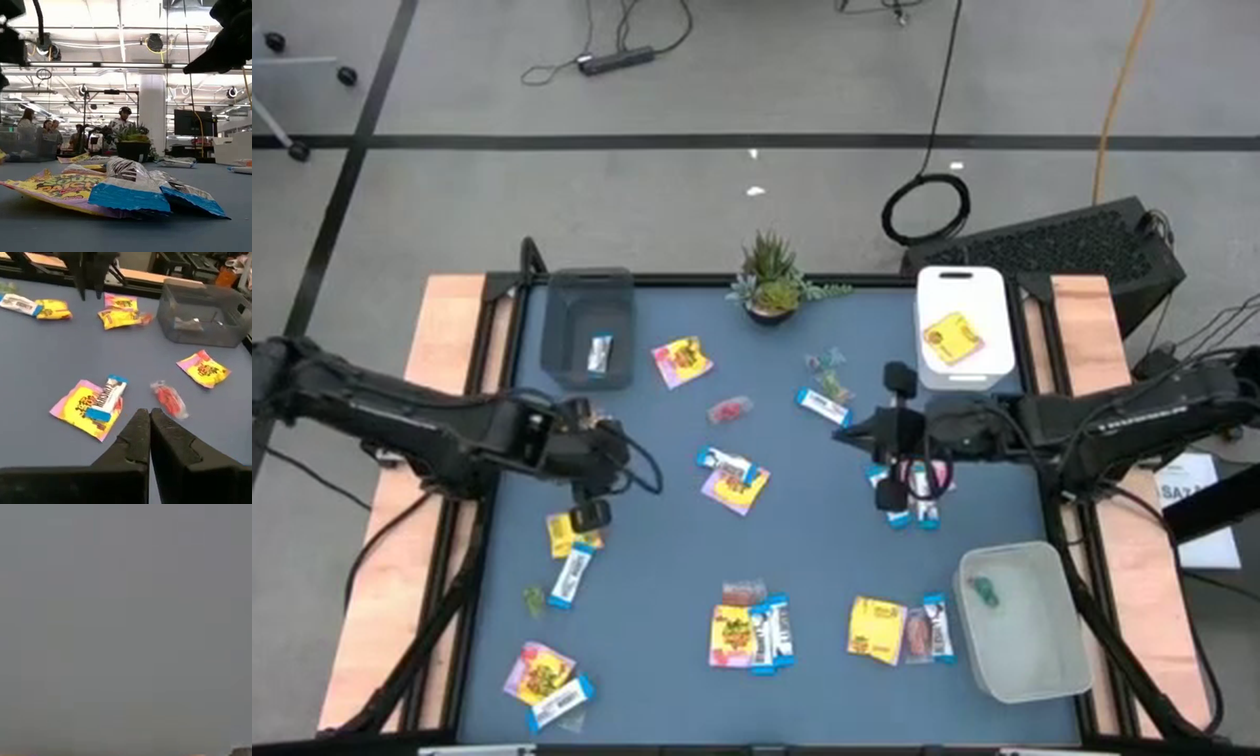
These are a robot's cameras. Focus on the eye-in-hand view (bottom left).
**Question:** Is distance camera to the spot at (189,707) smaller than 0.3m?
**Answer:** Yes.

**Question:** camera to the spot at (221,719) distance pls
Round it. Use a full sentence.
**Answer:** As far as I can tell, the spot at (221,719) is 0.17m from the camera.

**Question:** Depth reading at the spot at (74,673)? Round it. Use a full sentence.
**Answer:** From the viewpoint of this photo, the spot at (74,673) is 0.19m away.

